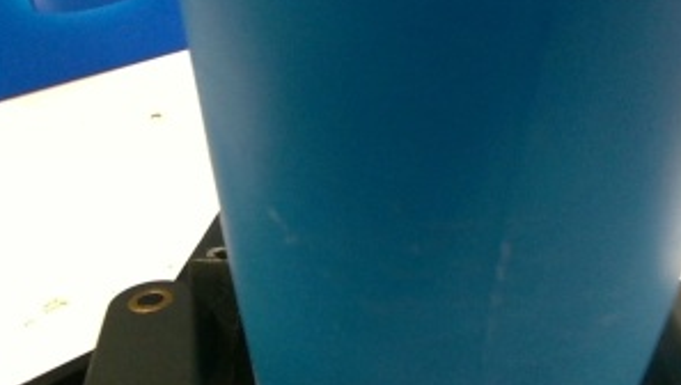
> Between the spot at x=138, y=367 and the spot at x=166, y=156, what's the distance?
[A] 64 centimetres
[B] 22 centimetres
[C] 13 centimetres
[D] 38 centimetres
B
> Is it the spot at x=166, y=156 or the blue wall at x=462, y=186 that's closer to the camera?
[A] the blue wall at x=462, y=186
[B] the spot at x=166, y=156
A
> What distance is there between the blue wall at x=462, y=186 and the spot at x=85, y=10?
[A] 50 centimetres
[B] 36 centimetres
B
